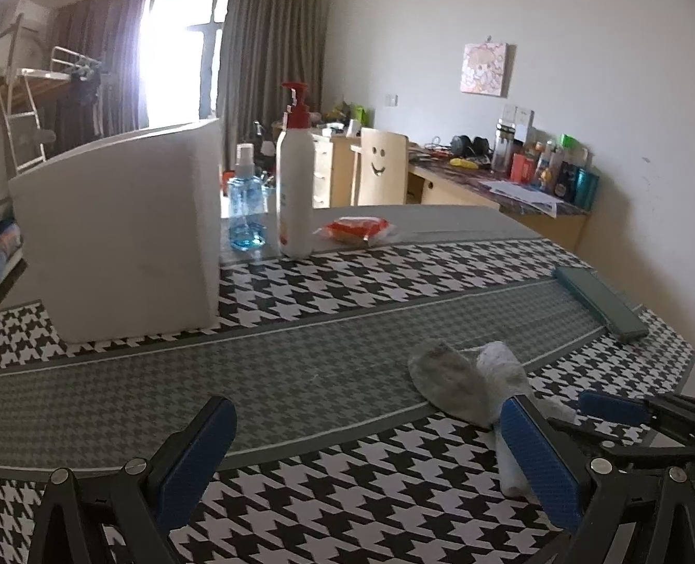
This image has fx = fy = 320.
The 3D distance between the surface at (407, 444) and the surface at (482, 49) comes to 1757 mm.
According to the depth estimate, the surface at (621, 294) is 360 mm from the camera.
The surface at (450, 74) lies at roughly 1472 mm from the camera.
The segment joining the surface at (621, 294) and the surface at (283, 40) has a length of 3885 mm.
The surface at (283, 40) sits 2819 mm from the camera.
